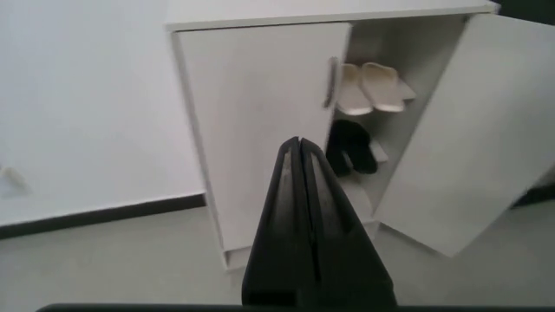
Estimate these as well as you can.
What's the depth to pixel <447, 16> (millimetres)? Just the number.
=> 599
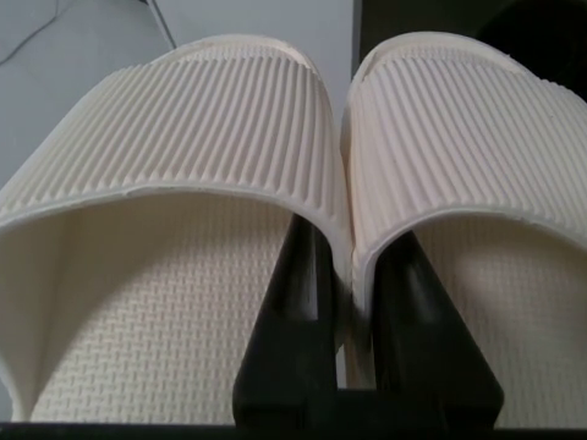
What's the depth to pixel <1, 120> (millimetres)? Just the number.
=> 1035
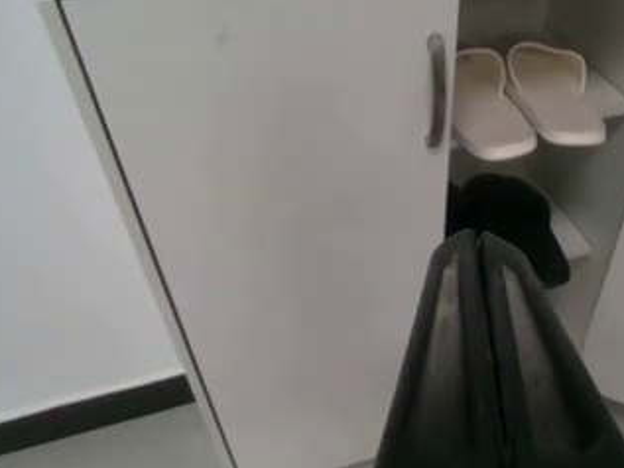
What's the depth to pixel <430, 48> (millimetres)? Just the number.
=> 506
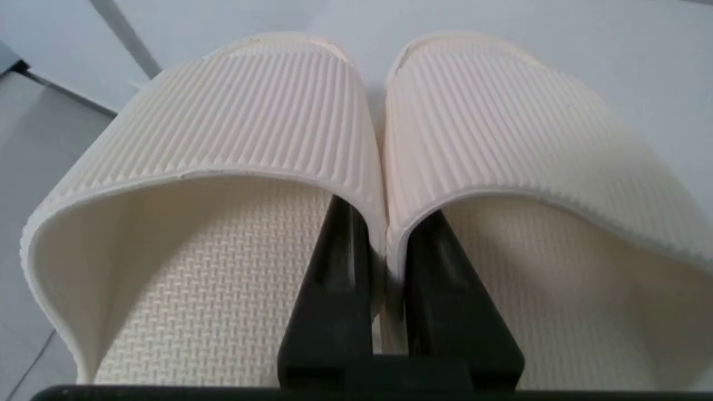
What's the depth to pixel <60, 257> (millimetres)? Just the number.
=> 107
